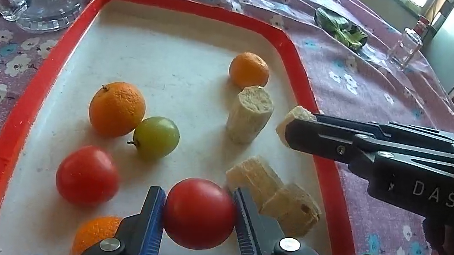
If the camera moved only as far as the small bottle located at (409, 43) is away, would it still fall short of the green fruit located at (155, 137)?
1: yes 2: no
2
To guard the green fruit located at (155, 137) against a sideways collision with the small bottle located at (409, 43), on which side of the green fruit located at (155, 137) should a bumper go, left or right?
1: right 2: left
1
To group a napkin with the green fruit located at (155, 137), which side of the photo, right or left, should it be placed on?
1: right 2: left
2
If a second camera were placed far out along the first camera's view direction, facing back at it, which object would it see as more distant, the small bottle located at (409, 43) or the red tomato located at (198, 209)?
1: the red tomato 2: the small bottle
1
Suppose wrapping paper unrolled sideways across the frame reached the red tomato located at (198, 209) first and the small bottle located at (409, 43) second. Which edge, right or left, did it start at?
1: left 2: right
1
